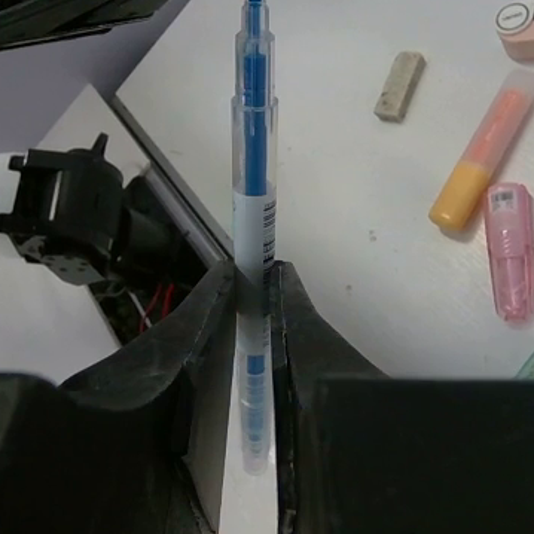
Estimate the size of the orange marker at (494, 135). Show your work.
Real size ~ 12.1 cm
Edge pixels: (442, 228), (530, 73)
Apparent size = sqrt((530 - 442)**2 + (228 - 73)**2) = 178 px
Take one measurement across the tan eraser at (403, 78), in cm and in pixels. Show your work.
Real size ~ 5.7 cm
Edge pixels: (386, 120), (414, 52)
Apparent size = sqrt((414 - 386)**2 + (120 - 52)**2) = 74 px
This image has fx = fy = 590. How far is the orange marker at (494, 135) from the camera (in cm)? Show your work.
Depth = focal length * real size / apparent size = 590 * 12.1 / 178 = 40.1 cm
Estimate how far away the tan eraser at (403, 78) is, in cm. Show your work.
Depth = focal length * real size / apparent size = 590 * 5.7 / 74 = 45.4 cm
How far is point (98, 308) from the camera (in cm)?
54.9
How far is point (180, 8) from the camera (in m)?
0.689
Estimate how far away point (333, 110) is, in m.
0.477
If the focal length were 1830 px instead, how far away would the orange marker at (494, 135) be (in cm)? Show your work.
Depth = focal length * real size / apparent size = 1830 * 12.1 / 178 = 124.4 cm
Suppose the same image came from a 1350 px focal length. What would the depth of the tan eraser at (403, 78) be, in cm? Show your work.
Depth = focal length * real size / apparent size = 1350 * 5.7 / 74 = 104.0 cm
